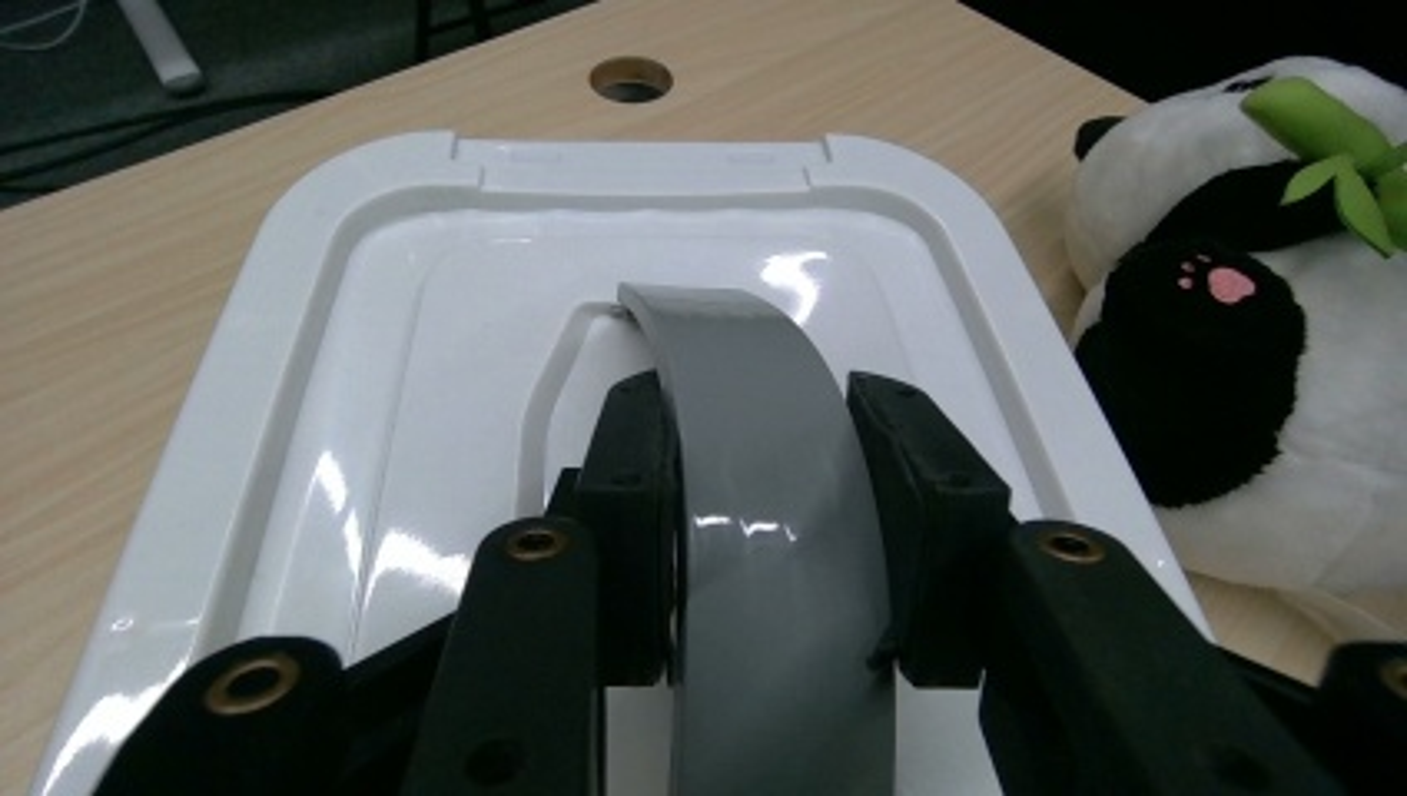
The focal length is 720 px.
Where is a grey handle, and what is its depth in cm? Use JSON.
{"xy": [748, 482], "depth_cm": 8.1}
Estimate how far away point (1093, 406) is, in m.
0.138
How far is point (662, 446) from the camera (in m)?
0.083
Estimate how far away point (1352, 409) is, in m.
0.204
